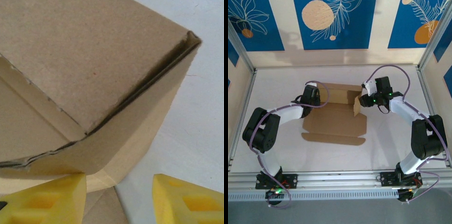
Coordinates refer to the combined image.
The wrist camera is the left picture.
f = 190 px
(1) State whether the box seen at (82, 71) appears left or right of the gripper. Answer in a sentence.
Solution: For alignment with the box seen at (82, 71), the direction of travel is left.
